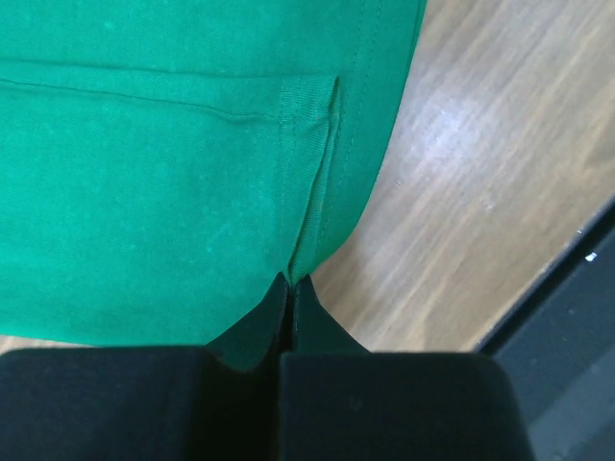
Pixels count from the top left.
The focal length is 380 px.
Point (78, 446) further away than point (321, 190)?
no
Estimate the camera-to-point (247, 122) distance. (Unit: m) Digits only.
0.146
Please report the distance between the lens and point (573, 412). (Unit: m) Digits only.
0.176
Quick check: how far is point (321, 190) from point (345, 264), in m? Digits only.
0.034
